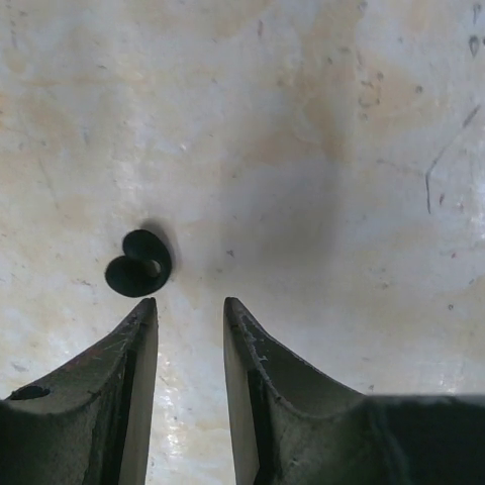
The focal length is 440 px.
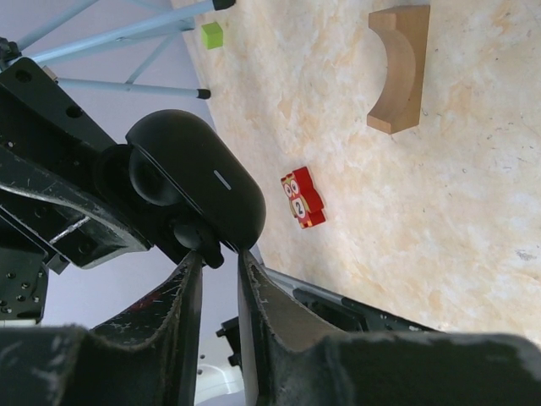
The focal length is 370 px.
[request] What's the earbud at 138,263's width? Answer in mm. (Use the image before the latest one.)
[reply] In reality, the earbud at 138,263 is 20 mm wide.
